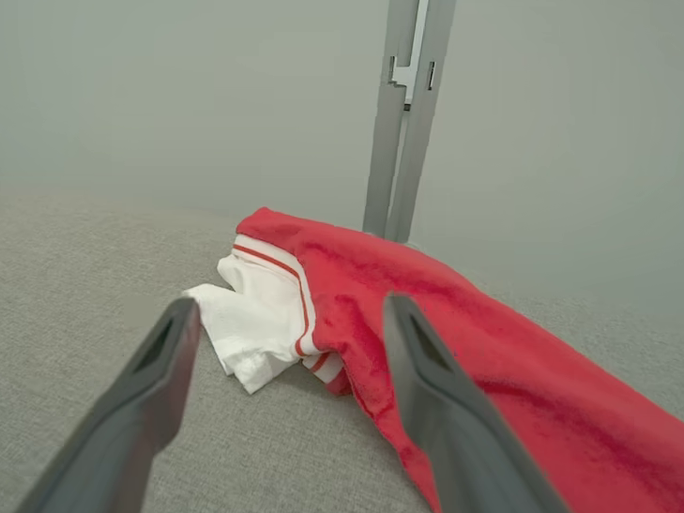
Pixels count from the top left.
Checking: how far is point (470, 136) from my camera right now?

It's 25.7 in away.

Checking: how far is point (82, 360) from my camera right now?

It's 10.2 in away.

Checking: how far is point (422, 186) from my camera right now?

It's 27.5 in away.

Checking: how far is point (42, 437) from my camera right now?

It's 8.3 in away.

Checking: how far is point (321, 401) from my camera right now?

It's 10.0 in away.

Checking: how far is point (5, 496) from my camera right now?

It's 7.3 in away.

